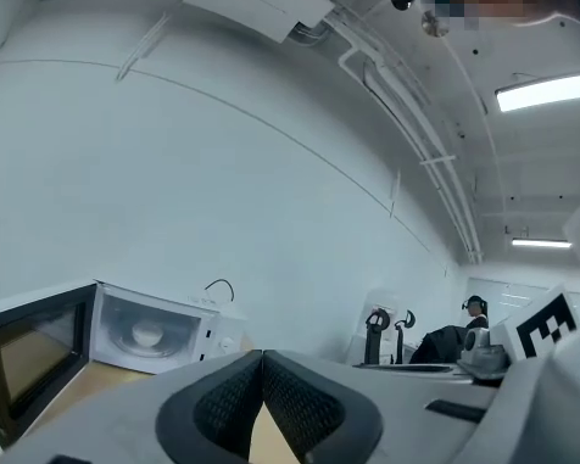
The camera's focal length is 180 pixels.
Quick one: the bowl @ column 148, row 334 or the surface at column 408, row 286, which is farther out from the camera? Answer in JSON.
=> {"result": "surface at column 408, row 286"}
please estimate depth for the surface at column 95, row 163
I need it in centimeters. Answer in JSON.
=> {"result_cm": 63.1}
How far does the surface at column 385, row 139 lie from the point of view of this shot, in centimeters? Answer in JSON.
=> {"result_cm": 203.7}
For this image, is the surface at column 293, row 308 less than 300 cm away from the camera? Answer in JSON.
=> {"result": true}
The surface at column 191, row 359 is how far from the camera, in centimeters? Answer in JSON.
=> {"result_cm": 37.1}
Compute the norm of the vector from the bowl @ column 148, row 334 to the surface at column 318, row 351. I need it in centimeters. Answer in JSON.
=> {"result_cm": 129.1}
